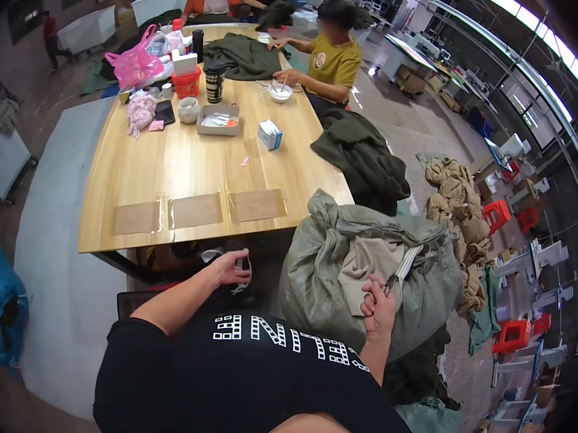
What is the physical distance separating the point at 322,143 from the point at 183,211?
59.9 cm

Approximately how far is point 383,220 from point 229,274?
0.413 m

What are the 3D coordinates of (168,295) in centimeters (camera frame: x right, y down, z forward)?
(-22.2, 14.7, 35.4)

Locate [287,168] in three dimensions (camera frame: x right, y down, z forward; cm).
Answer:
(-0.6, -17.2, 79.5)

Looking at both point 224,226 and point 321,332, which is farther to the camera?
point 224,226

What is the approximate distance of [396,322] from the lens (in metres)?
0.465

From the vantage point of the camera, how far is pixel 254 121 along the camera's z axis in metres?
0.869

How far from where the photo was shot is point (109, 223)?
54.7 cm

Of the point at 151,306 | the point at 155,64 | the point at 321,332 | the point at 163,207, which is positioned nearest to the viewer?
the point at 151,306

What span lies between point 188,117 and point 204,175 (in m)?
0.265

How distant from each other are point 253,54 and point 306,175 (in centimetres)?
93.4

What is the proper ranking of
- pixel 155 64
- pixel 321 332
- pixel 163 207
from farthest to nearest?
pixel 155 64, pixel 163 207, pixel 321 332

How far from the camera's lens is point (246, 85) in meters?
0.968

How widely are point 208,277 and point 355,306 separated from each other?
0.341m

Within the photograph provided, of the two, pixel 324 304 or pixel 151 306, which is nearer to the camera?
pixel 151 306

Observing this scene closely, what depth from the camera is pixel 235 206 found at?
692 mm

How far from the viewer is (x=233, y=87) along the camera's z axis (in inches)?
36.92

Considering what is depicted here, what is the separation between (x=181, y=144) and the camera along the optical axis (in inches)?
29.22

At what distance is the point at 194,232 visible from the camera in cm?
62.2

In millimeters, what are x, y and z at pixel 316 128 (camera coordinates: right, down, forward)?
(125, -390, 939)

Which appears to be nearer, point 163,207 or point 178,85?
point 163,207

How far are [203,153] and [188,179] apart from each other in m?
0.127

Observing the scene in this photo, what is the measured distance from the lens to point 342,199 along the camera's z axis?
78.8cm
